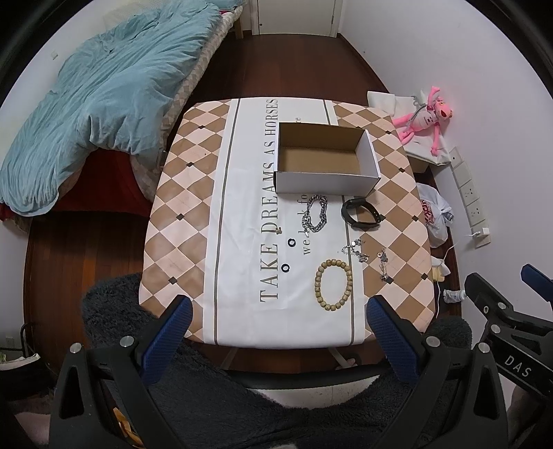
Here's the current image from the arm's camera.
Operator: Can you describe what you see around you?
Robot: I'm looking down at a table with a brown-and-white checked cloth that has a white strip with lettering down the middle. An open box, a beaded bracelet, a black band and some other small items are laid out on it. A bed with blue bedding is to the left, and a pink soft toy sits near the wall on the right.
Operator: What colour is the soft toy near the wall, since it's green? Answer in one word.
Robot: Pink
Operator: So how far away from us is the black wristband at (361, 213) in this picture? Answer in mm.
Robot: 374 millimeters
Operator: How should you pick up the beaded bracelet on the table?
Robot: Pinch one side of the loop gently and lift it slowly so the string isn't strained.
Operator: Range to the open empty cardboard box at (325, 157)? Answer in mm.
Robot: 411 millimeters
